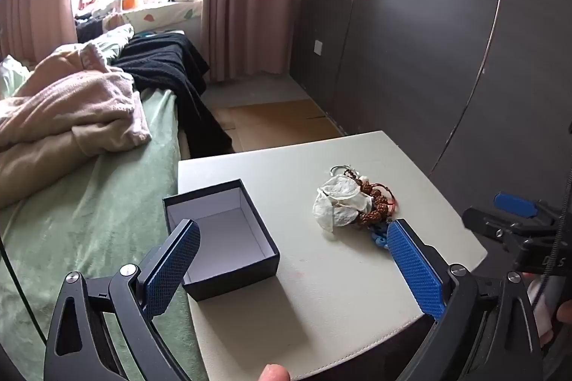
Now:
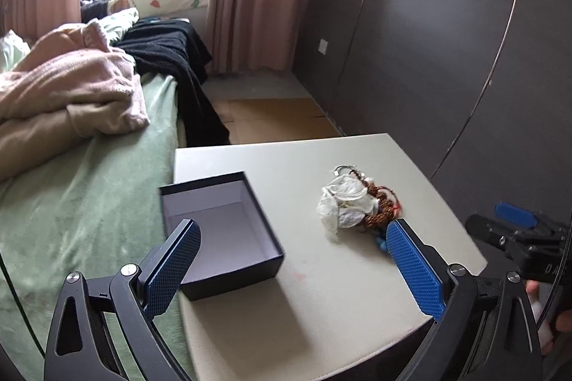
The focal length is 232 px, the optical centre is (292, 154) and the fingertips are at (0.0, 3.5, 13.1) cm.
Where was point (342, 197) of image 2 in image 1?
[336, 196]
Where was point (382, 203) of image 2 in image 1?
[376, 200]
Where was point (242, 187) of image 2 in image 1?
[240, 193]
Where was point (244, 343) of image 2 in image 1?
[247, 339]
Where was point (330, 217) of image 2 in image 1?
[325, 217]
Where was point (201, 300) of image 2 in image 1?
[206, 300]
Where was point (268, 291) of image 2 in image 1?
[268, 289]
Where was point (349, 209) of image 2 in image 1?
[344, 208]
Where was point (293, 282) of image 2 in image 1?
[292, 280]
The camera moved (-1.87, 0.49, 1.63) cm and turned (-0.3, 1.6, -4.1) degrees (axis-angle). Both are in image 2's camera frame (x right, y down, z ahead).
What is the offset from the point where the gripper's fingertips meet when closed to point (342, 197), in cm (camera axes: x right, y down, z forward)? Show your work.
In image 1: (336, 196)
Lens distortion: small
Without the rotation = (336, 196) rotated by (0.3, -1.6, 4.1) degrees = (326, 197)
Disparity in x = 326 - 342 = -16 px
Pixels from centre = 326 - 292 = 34 px
Depth = (focal length * move right - pixels from centre * move ahead) / disparity = (232 * (-1.87) - 34 * 1.63) / (-16) = (-433.84 - 55.42) / (-16) = -489.26 / (-16) = 30.6 cm
Right of the camera ~ 6.8 cm
Down from the camera ~ 5.8 cm
Offset = (right, down, depth) - fingertips = (6.8, 5.8, 30.6) - (0.0, 3.5, 13.1) = (6.8, 2.3, 17.5) cm
Would closing now pinch that exact spot? no
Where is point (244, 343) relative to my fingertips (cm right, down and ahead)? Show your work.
In image 1: (247, 339)
Lens distortion: too large to triangulate
Depth by eye ~ 16.4 cm
Right of the camera ~ -4.6 cm
Down from the camera ~ 18.2 cm
Offset = (right, down, depth) - fingertips = (-4.6, 18.2, 16.4) - (0.0, 3.5, 13.1) = (-4.6, 14.7, 3.3) cm
Would closing now pinch that exact spot? no
